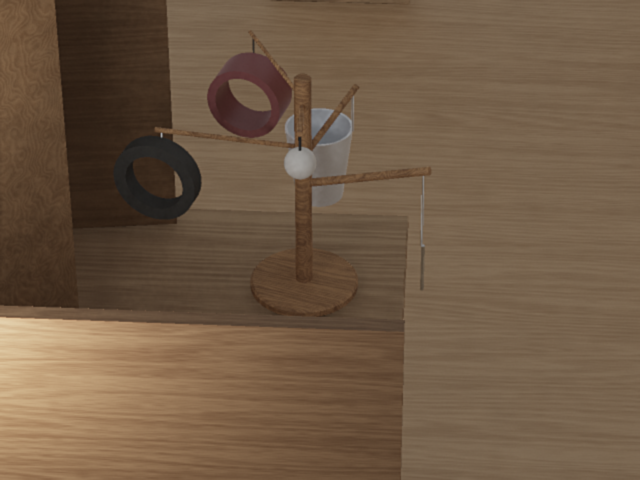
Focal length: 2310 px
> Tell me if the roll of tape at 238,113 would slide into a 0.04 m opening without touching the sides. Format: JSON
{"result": false}
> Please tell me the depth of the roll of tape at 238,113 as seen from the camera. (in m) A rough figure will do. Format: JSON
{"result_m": 3.0}
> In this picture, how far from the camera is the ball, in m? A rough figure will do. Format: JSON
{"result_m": 2.8}
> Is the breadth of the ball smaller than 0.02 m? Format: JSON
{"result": false}
